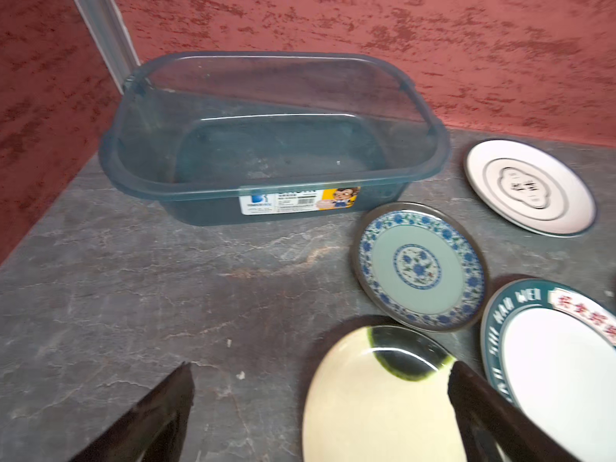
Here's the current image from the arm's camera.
(1) What vertical jog, in the end effector's frame, puts the fingertips in line with the cream plate seen at <374, 399>? Report lengths in cm.
Solution: 13.0 cm down
(2) How far does the TCP still need to travel forward to reach the level of the cream plate seen at <374, 399>? Report lengths in cm.
Solution: 7.4 cm
(3) State whether the cream plate seen at <374, 399> appears left or right of the gripper.
Solution: Right
